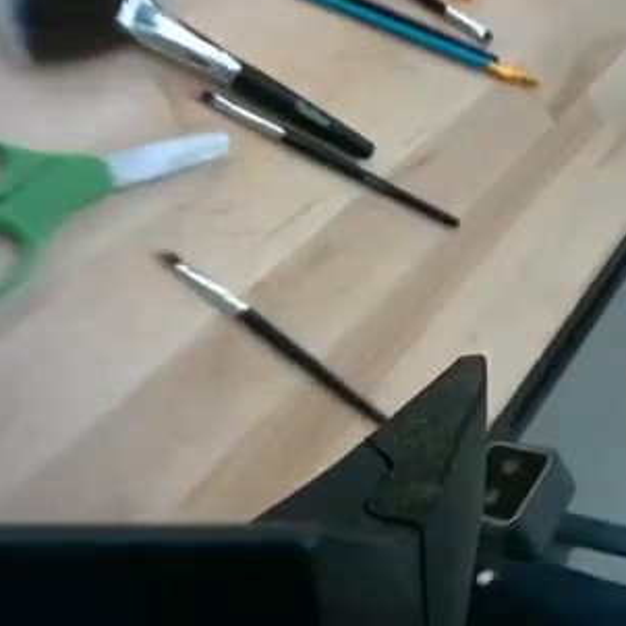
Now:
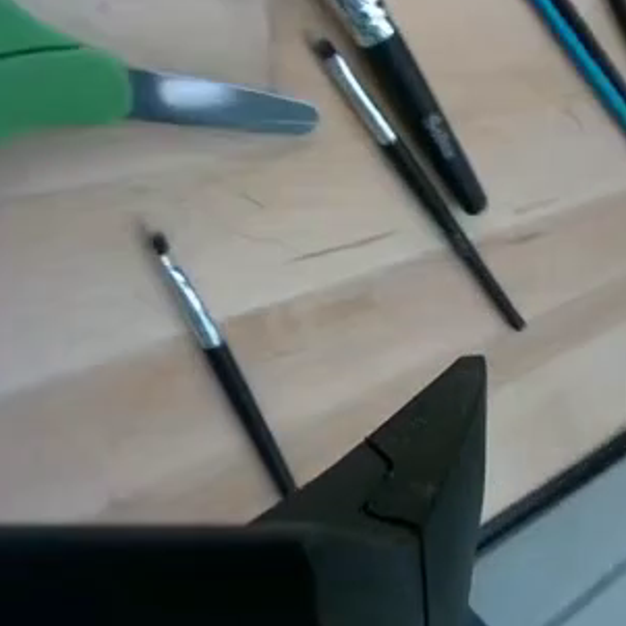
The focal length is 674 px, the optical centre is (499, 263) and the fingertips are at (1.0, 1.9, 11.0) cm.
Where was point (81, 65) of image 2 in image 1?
[72, 167]
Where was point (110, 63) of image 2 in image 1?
[88, 159]
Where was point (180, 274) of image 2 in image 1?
[197, 274]
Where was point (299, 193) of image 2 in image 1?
[245, 194]
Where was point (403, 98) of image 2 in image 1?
[273, 102]
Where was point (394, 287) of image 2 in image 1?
[346, 230]
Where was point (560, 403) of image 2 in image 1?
[528, 271]
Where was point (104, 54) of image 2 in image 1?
[81, 156]
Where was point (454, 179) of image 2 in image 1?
[340, 138]
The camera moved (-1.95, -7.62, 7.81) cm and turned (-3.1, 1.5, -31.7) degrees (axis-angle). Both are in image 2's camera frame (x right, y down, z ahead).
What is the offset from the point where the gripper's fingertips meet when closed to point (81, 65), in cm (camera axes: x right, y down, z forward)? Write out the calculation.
Same point in image 1: (72, 167)
Lens distortion: small
Corrected for the turn = (72, 167) rotated by (3.1, -1.5, 31.7) degrees = (168, -94)
Disparity in y = -94 - 65 = -159 px
Pixels from centre = -94 - 263 = -357 px
Depth = (focal length * move down - pixels from centre * move ahead) / disparity = (674 * (-7.62) - (-357) * 7.81) / (-159) = (-5135.88 - (-2788.17)) / (-159) = -2347.71 / (-159) = 14.8 cm
Right of the camera = (x - centre x) * depth / focal length = (81 - 499) * 14.8 / 674 = -9.2 cm
Down from the camera = (y - centre y) * depth / focal length = (65 - 263) * 14.8 / 674 = -4.3 cm
From the fingertips = (right, down, depth) - fingertips = (-9.2, -4.3, 14.8) - (1.0, 1.9, 11.0) = (-10.2, -6.2, 3.8) cm
Between the fingers? no
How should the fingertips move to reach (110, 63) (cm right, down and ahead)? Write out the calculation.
Same point in image 1: (88, 159)
Lens distortion: small
Corrected for the turn = (88, 159) rotated by (3.1, -1.5, 31.7) degrees = (187, -92)
Disparity in y = -92 - 63 = -155 px
Pixels from centre = -92 - 263 = -355 px
Depth = (focal length * move down - pixels from centre * move ahead) / disparity = (674 * (-7.62) - (-355) * 7.81) / (-155) = (-5135.88 - (-2772.55)) / (-155) = -2363.33 / (-155) = 15.2 cm
Right of the camera = (x - centre x) * depth / focal length = (110 - 499) * 15.2 / 674 = -8.8 cm
Down from the camera = (y - centre y) * depth / focal length = (63 - 263) * 15.2 / 674 = -4.5 cm
From the fingertips = (right, down, depth) - fingertips = (-8.8, -4.5, 15.2) - (1.0, 1.9, 11.0) = (-9.8, -6.4, 4.2) cm
Between the fingers? no
